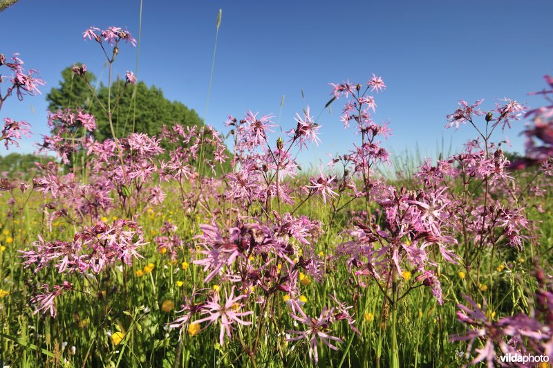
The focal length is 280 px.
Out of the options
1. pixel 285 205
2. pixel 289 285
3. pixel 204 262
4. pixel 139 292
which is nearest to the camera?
pixel 204 262

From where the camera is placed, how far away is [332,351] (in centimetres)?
214

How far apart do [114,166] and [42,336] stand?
1.70m

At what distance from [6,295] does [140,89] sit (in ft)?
130

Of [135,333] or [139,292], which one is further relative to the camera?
[139,292]

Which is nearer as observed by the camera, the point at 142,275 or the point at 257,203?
the point at 257,203

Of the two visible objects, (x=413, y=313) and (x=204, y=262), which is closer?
(x=204, y=262)

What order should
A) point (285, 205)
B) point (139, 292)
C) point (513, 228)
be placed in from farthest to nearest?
point (285, 205)
point (139, 292)
point (513, 228)

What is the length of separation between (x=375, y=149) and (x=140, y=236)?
8.08 feet

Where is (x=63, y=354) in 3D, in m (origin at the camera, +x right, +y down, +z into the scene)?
(-1.60, 1.28, 2.10)

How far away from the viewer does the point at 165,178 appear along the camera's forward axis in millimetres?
3195

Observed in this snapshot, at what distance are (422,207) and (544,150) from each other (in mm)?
754

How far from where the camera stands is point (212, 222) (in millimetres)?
1281

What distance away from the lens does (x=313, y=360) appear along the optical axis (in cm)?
196

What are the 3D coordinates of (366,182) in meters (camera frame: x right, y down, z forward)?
(0.86, -0.02, 2.69)

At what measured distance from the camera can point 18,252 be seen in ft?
12.0

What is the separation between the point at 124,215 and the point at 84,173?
7.44ft

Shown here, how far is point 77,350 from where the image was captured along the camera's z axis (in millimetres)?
2201

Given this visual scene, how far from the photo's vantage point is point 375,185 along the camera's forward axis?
2867mm

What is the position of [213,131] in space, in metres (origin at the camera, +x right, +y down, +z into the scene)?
(-0.76, -0.63, 3.35)

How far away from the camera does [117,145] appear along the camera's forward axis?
2.51m

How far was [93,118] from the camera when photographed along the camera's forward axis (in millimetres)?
3631

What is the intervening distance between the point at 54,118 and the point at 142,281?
8.11 ft
